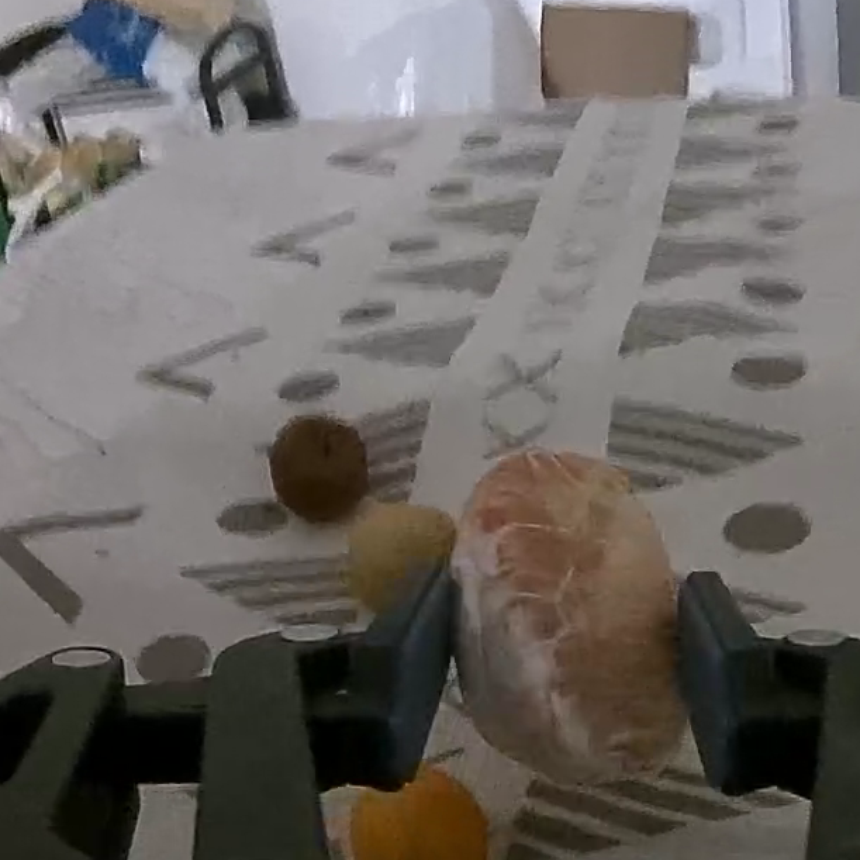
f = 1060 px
**Do you know how wide the dark brown round fruit located at column 317, row 465 is? [cm] Answer in JSON.**
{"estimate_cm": 2.5}

**So how far is the yellow-green round fruit located at column 403, row 528 from the dark brown round fruit located at column 317, row 465? [cm] Answer in JSON.**
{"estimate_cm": 4.2}

**Estimate depth: the dark brown round fruit located at column 317, row 465. [cm] Answer in JSON.**
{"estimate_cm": 25.1}

**please estimate depth for the yellow-green round fruit located at column 403, row 528
[cm] Answer in JSON.**
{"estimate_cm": 22.0}

